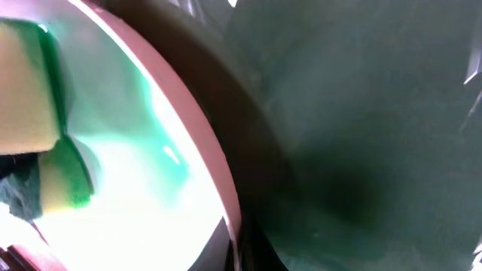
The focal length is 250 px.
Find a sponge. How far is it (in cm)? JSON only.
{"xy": [28, 120], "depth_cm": 11.3}
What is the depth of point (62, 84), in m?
0.121
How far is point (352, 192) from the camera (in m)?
0.073
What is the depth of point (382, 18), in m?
0.056
